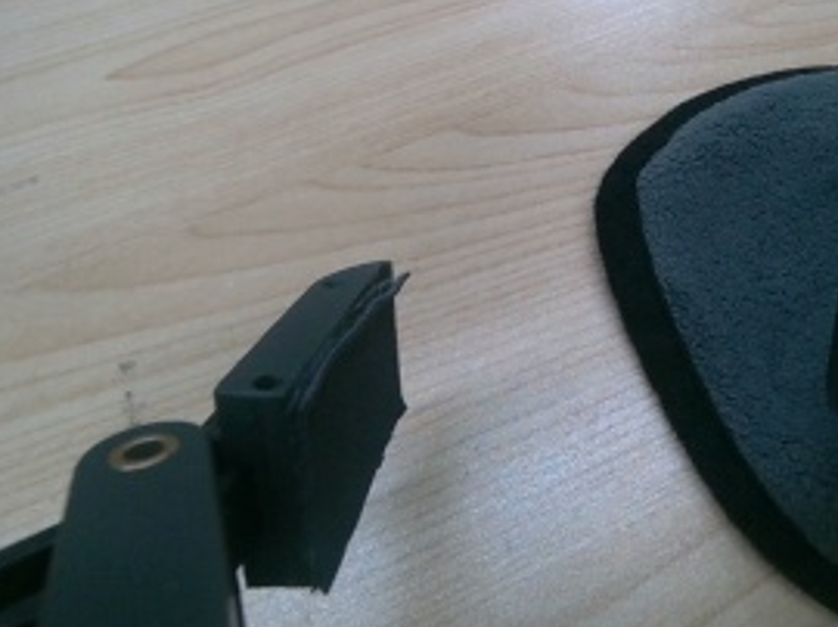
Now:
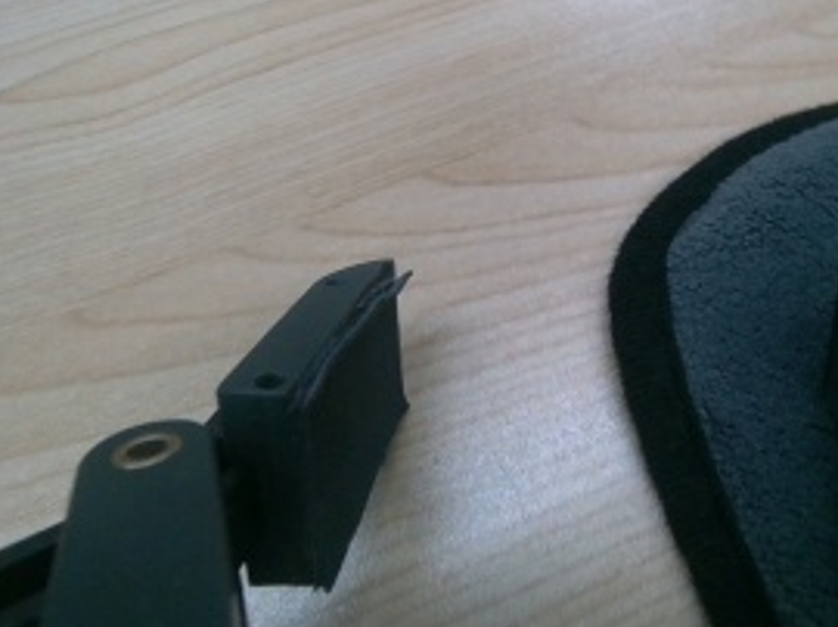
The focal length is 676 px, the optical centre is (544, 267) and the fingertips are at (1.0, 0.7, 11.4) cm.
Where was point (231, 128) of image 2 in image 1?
[302, 95]
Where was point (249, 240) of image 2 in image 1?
[324, 175]
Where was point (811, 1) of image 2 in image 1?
[753, 0]
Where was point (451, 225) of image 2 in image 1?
[477, 163]
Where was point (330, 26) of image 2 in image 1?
[375, 20]
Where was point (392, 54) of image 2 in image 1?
[425, 40]
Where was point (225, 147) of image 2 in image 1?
[299, 109]
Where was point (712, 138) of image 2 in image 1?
[675, 99]
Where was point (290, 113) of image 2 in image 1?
[348, 84]
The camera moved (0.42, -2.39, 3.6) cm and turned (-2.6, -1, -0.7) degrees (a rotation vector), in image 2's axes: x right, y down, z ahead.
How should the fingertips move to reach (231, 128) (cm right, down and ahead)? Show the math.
In image 1: (302, 95)
Lens distortion: small
Without the rotation = (302, 95) rotated by (2.6, 1, 0.7) degrees = (315, 60)
Parallax in x = 315 − 231 = 84 px
Pixels from centre = 315 − 544 = -229 px
Depth = (focal length × move right − pixels from centre × move ahead) ÷ parallax = (676 × 0.42 − (-229) × 3.6) ÷ 84 = (283.92 − (-824.4)) ÷ 84 = 1108.32 ÷ 84 = 13.2 cm
Right of the camera = (x − centre x) × depth ÷ focal length = (231 − 544) × 13.2 ÷ 676 = -6.1 cm
Down from the camera = (y − centre y) × depth ÷ focal length = (128 − 267) × 13.2 ÷ 676 = -2.7 cm
Offset = (right, down, depth) − fingertips = (-6.1, -2.7, 13.2) − (1.0, 0.7, 11.4) = (-7.1, -3.4, 1.8) cm
Between the fingers? no
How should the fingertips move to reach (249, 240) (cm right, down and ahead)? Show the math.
In image 1: (324, 175)
Lens distortion: small
Without the rotation = (324, 175) rotated by (2.6, 1, 0.7) degrees = (337, 142)
Parallax in y = 142 − 240 = -98 px
Pixels from centre = 142 − 267 = -125 px
Depth = (focal length × move down − pixels from centre × move ahead) ÷ parallax = (676 × (-2.39) − (-125) × 3.6) ÷ (-98) = (-1615.64 − (-450)) ÷ (-98) = -1165.64 ÷ (-98) = 11.9 cm
Right of the camera = (x − centre x) × depth ÷ focal length = (249 − 544) × 11.9 ÷ 676 = -5.2 cm
Down from the camera = (y − centre y) × depth ÷ focal length = (240 − 267) × 11.9 ÷ 676 = -0.5 cm
Offset = (right, down, depth) − fingertips = (-5.2, -0.5, 11.9) − (1.0, 0.7, 11.4) = (-6.2, -1.2, 0.5) cm
Between the fingers? no
